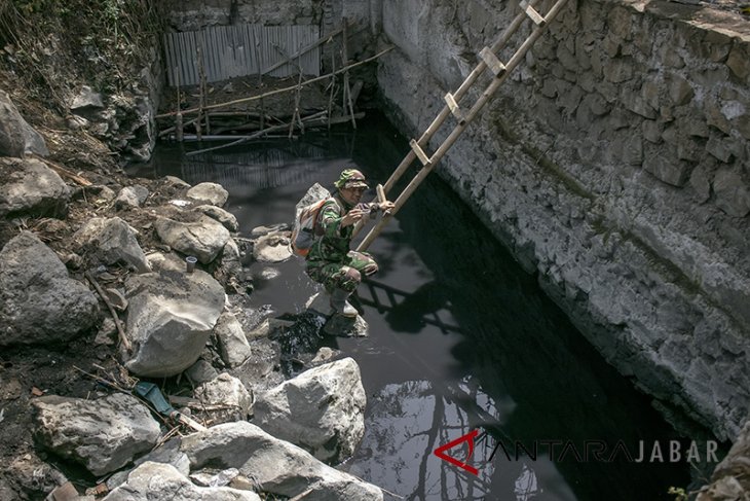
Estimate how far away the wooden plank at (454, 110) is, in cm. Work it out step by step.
Opposite edges: (446, 93), (463, 124)
Physical size ~ 37.2 cm
Size in pixels = sqrt((463 - 446)**2 + (124 - 93)**2) = 35 px
Focal length ~ 670 px
Distance from the camera = focal length * physical size / size in pixels = 670 * 37.2 / 35 = 712.1 cm
